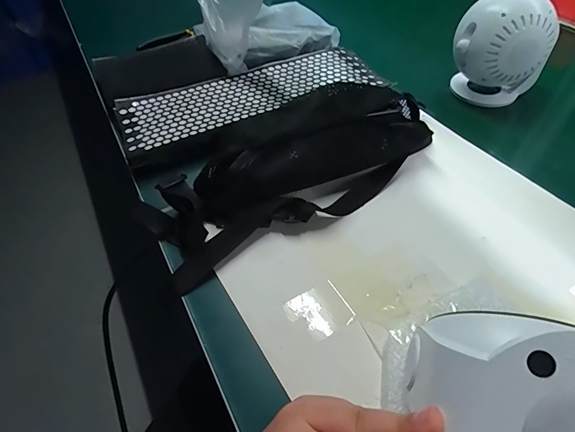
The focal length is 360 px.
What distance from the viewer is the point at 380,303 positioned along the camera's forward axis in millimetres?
313

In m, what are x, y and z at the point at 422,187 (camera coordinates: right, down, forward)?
(0.153, -0.032, 0.403)

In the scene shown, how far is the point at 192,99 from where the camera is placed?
1.637ft

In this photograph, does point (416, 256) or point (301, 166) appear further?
point (301, 166)

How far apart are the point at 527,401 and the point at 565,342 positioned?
2.9cm

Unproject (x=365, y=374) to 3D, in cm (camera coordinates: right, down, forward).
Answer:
(6.1, 12.3, 27.7)

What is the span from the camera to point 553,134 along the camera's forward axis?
0.799 m

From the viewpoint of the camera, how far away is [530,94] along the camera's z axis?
30.70 inches

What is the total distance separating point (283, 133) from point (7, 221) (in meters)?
1.259

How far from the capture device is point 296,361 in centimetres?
28.8

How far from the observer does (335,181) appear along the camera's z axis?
40.7 centimetres

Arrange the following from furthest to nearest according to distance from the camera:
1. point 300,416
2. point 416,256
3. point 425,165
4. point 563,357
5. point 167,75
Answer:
point 167,75 → point 425,165 → point 416,256 → point 300,416 → point 563,357

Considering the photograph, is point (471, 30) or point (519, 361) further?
point (471, 30)

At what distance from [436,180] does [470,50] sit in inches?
7.54

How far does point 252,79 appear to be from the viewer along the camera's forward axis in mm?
529

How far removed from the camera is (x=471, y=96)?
1.722 feet

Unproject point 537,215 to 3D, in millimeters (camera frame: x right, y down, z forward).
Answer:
(262, 0, 372)

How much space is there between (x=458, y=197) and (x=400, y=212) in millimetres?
70

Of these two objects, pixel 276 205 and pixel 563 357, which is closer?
pixel 563 357

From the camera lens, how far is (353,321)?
0.305m

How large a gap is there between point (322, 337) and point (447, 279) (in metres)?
0.130

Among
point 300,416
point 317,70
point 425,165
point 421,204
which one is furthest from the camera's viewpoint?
point 317,70

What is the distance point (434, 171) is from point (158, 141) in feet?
1.113
